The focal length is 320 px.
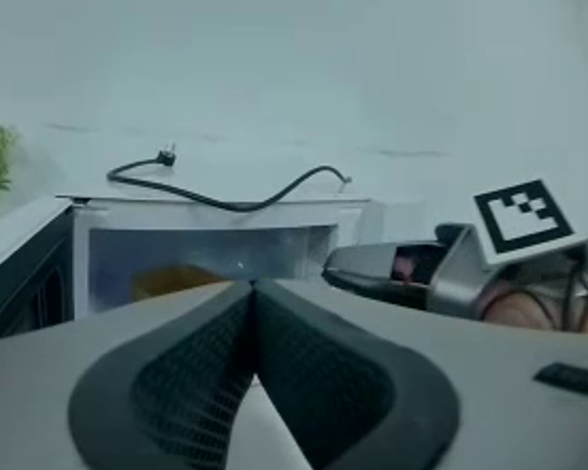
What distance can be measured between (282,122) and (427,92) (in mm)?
509

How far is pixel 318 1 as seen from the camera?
0.64m

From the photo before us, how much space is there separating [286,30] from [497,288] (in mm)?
664

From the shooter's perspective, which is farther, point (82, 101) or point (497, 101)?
point (497, 101)

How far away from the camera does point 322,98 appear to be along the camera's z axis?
713 millimetres

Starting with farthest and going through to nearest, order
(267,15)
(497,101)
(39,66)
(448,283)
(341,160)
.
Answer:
(497,101)
(341,160)
(267,15)
(39,66)
(448,283)

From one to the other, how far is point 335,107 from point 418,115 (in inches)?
12.07

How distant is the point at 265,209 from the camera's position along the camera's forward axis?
0.36 meters

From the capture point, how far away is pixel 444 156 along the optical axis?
0.97 m

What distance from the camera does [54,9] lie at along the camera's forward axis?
1.304 feet

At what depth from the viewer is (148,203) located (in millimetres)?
308

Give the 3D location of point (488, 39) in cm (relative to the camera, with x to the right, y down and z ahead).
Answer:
(79.3, -69.3, 99.9)

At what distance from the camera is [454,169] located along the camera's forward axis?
3.332 feet

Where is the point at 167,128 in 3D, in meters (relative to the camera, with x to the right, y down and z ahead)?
(-0.248, -0.196, 0.571)

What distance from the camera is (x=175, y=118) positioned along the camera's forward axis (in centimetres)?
57.2

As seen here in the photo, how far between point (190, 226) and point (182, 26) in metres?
0.45

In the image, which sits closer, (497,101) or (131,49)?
(131,49)

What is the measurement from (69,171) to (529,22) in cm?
192.8

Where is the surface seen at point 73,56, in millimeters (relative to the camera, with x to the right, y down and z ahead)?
(-413, -302, 447)

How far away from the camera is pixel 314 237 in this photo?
453mm

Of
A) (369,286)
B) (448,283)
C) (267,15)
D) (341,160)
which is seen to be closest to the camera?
(448,283)

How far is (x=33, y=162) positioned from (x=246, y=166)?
422 millimetres

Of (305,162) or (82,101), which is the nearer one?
(82,101)
